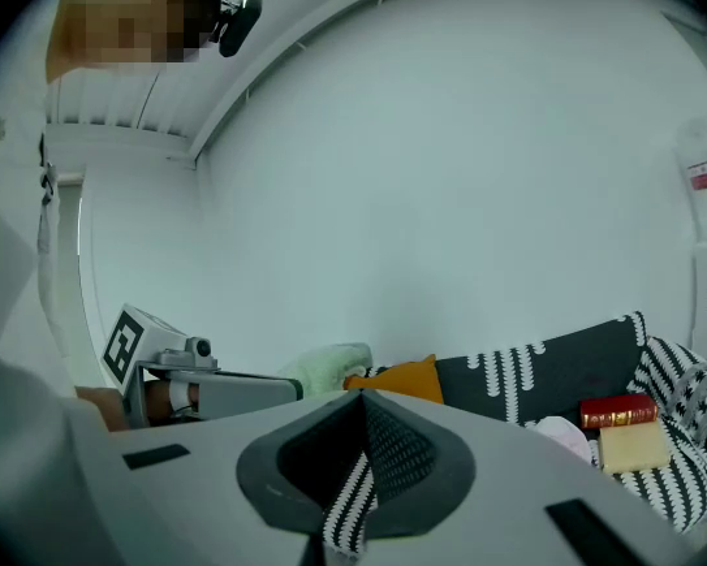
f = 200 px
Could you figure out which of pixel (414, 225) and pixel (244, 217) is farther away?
Pixel (244, 217).
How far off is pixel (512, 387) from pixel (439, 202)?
79.2 cm.
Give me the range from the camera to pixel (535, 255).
57.4 cm.
